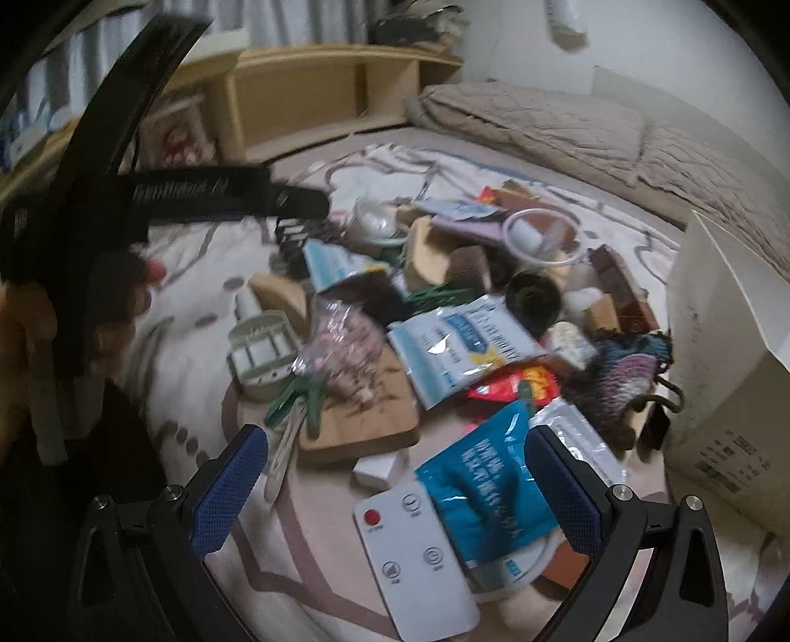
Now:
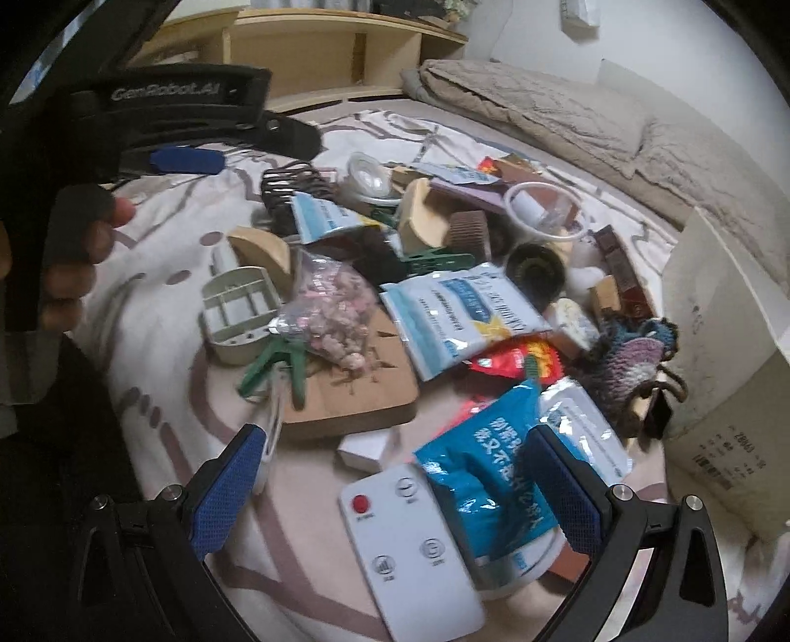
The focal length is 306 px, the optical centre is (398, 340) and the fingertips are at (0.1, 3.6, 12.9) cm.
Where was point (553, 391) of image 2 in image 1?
[545, 411]
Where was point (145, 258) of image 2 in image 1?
[173, 302]
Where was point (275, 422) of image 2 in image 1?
[292, 448]
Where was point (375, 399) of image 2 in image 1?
[381, 427]
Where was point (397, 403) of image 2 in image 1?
[399, 430]
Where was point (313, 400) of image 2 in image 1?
[328, 430]
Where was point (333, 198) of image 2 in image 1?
[342, 242]
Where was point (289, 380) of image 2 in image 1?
[306, 412]
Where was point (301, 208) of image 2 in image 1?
[314, 257]
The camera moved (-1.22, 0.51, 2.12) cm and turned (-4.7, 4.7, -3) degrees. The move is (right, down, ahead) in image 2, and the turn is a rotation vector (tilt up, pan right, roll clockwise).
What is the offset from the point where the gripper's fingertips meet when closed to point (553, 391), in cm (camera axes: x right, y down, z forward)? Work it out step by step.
In image 1: (545, 411)
Lens distortion: noticeable, but triangulation still works here
With the camera's turn undone = (545, 411) rotated by (4.7, -4.7, 3) degrees = (510, 390)
Disparity in x = 510 - 553 = -43 px
Pixels from centre = 510 - 398 = 112 px
Depth = (focal length * move right - pixels from centre * move ahead) / disparity = (306 * (-1.22) - 112 * 2.12) / (-43) = (-373.32 - 237.44) / (-43) = -610.76 / (-43) = 14.2 cm
Right of the camera: about 8.0 cm
Down from the camera: about 2.6 cm
From the fingertips = (right, down, depth) - fingertips = (8.0, 2.6, 14.2) - (0.1, 3.6, 12.9) = (7.9, -1.0, 1.3) cm
Between the fingers? no
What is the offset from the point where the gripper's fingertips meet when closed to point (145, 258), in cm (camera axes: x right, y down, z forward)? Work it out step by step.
In image 1: (173, 302)
Lens distortion: too large to triangulate
Depth: about 19.6 cm
Right of the camera: about -22.6 cm
Down from the camera: about -7.3 cm
From the fingertips = (right, down, depth) - fingertips = (-22.6, -7.3, 19.6) - (0.1, 3.6, 12.9) = (-22.7, -10.9, 6.7) cm
Between the fingers? no
